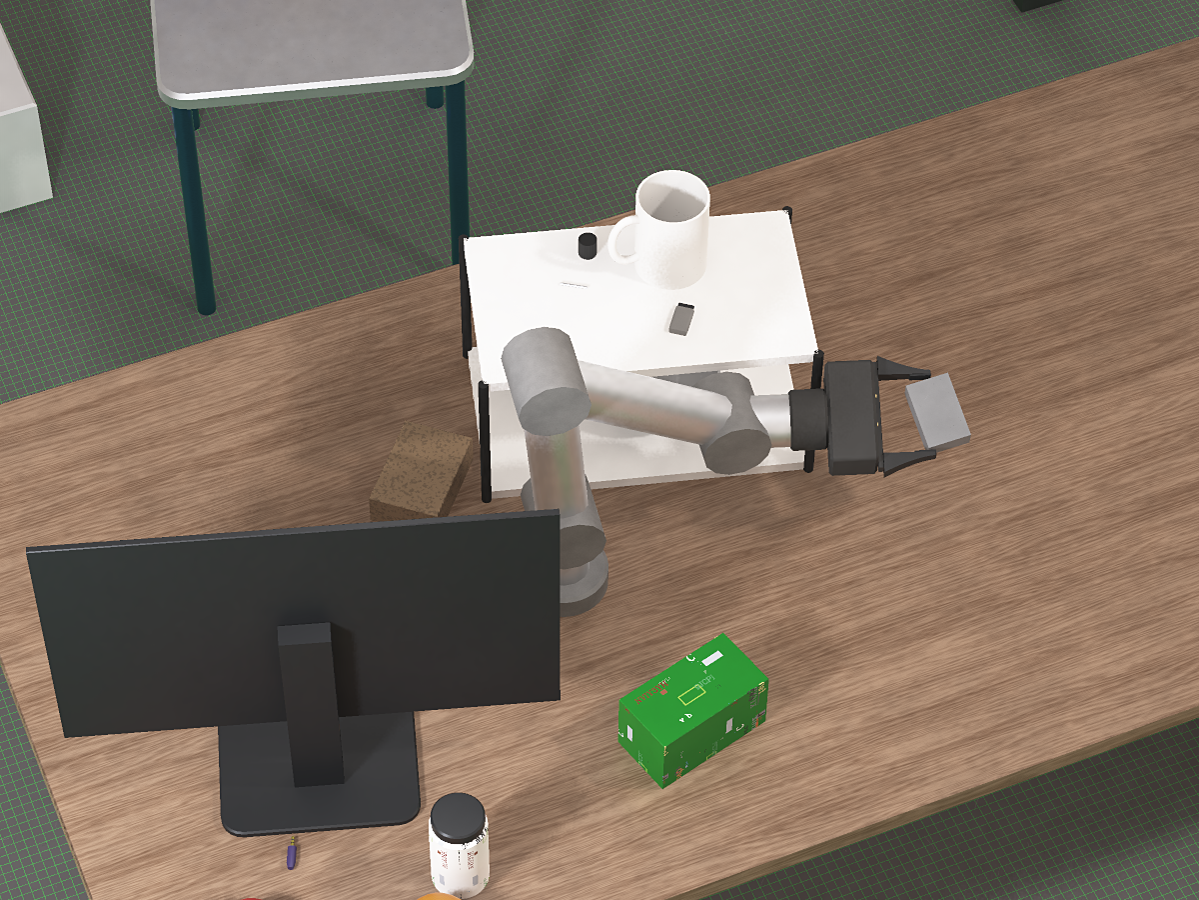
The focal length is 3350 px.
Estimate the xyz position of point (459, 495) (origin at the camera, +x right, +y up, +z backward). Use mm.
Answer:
(-166, -54, -3970)

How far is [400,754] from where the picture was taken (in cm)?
372.8

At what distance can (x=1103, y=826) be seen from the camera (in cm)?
440.3

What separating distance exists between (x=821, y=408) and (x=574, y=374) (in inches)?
13.92

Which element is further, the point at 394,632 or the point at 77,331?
the point at 77,331

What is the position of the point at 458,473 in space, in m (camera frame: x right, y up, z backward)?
(-0.167, -0.028, -3.946)

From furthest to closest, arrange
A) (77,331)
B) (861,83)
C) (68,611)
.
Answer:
(861,83)
(77,331)
(68,611)

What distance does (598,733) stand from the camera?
3760 millimetres

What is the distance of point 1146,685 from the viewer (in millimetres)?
3806

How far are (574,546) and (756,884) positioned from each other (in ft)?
2.523

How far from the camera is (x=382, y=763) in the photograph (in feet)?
12.206

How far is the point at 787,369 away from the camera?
407.8 cm

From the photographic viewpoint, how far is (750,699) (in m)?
3.710

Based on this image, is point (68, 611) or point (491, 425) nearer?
point (68, 611)

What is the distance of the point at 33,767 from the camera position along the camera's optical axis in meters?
4.448

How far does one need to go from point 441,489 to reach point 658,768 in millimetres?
457

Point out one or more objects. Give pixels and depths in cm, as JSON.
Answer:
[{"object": "plug", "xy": [681, 319], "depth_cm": 385.3}, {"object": "box", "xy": [421, 474], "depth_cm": 393.5}]

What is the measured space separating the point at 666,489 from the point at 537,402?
458 millimetres
